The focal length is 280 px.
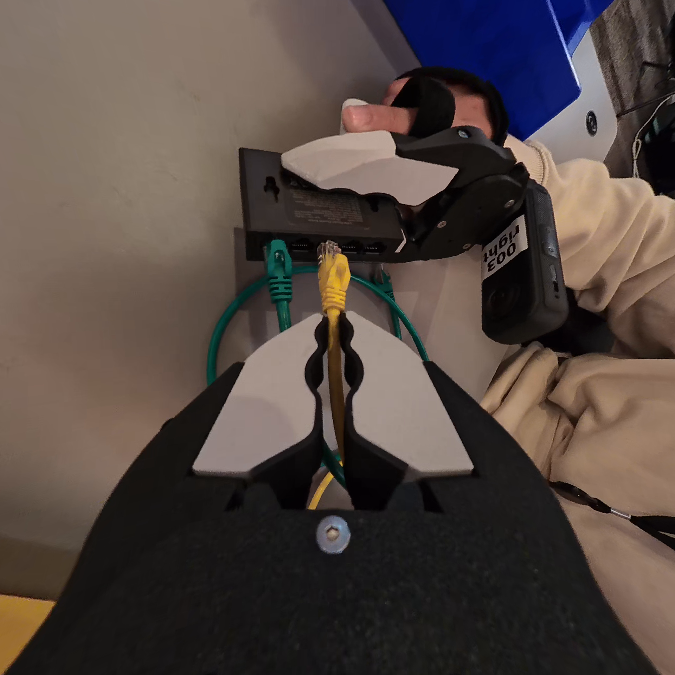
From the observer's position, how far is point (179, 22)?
0.587ft

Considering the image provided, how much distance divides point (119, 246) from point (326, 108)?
188 mm

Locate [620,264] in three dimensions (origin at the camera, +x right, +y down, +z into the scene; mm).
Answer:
(318, -82, 318)

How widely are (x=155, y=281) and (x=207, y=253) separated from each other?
0.123 feet

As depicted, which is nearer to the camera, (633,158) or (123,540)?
(123,540)

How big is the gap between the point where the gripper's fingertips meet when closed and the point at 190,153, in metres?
0.154

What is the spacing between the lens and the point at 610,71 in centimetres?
179.3

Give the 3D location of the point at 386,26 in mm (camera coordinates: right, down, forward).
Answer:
(43, -274, 249)

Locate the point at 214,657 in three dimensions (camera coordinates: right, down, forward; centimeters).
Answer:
(-1.6, 4.2, 3.7)

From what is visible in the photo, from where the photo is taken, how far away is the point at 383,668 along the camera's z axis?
36 mm

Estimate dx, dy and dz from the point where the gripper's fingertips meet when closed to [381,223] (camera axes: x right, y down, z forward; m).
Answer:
(0.025, -0.053, 0.011)

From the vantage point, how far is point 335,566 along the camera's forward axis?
0.148 feet

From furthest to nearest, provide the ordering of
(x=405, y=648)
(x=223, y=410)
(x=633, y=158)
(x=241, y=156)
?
(x=633, y=158), (x=241, y=156), (x=223, y=410), (x=405, y=648)

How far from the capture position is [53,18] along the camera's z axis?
0.501ft

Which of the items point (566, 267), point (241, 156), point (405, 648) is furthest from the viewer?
point (566, 267)

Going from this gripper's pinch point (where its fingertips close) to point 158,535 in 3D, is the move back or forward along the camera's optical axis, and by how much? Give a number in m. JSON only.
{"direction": "back", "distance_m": 0.091}

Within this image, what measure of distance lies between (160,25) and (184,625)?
283 mm

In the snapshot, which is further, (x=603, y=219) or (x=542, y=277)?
(x=603, y=219)

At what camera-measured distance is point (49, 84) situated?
0.505ft

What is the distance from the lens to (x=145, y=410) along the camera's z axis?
7.26 inches

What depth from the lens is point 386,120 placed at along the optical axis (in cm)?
14.3

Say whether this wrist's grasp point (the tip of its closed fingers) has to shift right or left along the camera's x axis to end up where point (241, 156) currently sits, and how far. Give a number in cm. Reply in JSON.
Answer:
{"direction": "left", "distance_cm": 4.7}

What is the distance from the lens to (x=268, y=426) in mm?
73

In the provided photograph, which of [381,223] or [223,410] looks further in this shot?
[381,223]

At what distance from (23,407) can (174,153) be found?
174 mm

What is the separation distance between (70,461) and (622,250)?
521mm

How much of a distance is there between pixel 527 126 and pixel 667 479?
0.377m
